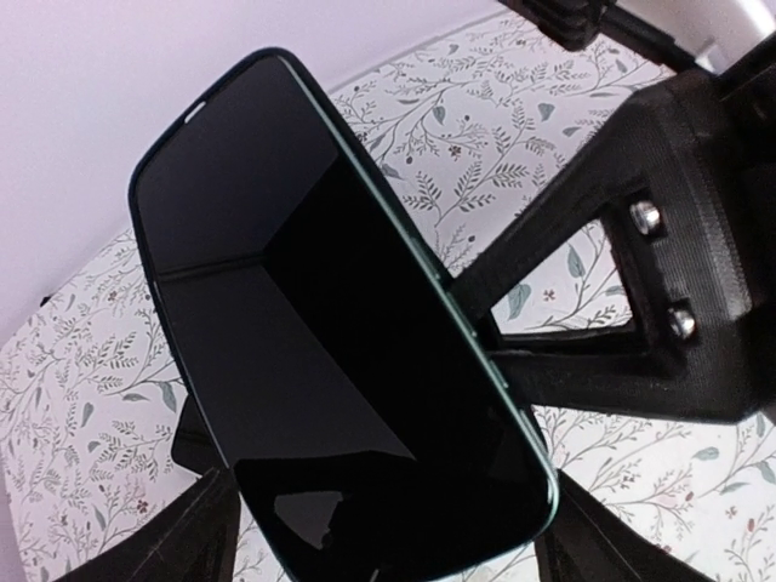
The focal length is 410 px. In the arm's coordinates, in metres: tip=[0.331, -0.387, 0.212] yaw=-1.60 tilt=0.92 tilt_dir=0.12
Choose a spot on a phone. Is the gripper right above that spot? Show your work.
Phone: at (383, 455)
Going straight down, the gripper lands at: (385, 495)
Gap right in the image ≈ 0.002 m
Gap up in the image ≈ 0.009 m
Image right, in the arm's axes = (cos(yaw), sin(yaw)) = (cos(-1.60), sin(-1.60)) = (-0.029, -1.000)
Image up, in the arm's axes = (-sin(yaw), cos(yaw)) = (1.000, -0.029)
Move = gap right · image right + gap up · image up = 0.002 · (-0.029, -1.000) + 0.009 · (1.000, -0.029) = (0.009, -0.002) m
Goal = tip + move = (0.331, -0.387) + (0.009, -0.002) = (0.340, -0.389) m
Distance to move = √(0.009² + (-0.002)²) = 0.009 m
Lined up (within 0.02 m)? 0.009 < 0.02, so yes
